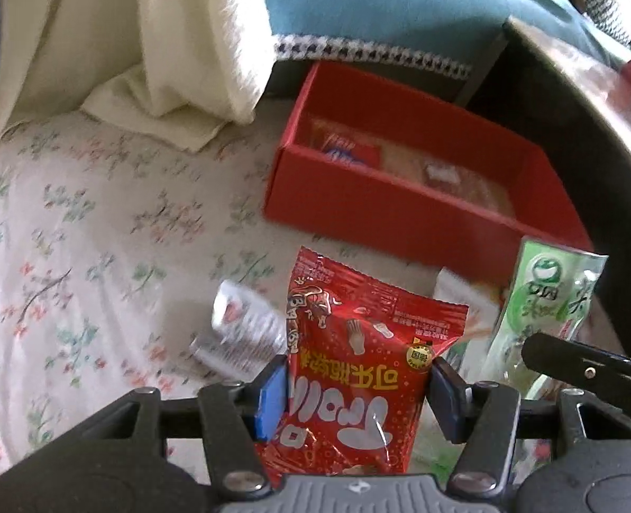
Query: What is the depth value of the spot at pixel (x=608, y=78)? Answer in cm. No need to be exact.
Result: Around 45cm
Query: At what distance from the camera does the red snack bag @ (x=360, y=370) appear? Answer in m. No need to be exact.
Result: Around 0.13m
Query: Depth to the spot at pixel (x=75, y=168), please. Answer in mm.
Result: Around 269mm
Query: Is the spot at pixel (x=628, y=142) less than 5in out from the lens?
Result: No
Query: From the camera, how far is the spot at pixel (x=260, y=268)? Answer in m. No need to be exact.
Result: Around 0.27m
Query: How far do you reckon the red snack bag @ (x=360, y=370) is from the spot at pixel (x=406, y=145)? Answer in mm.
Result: Around 337mm
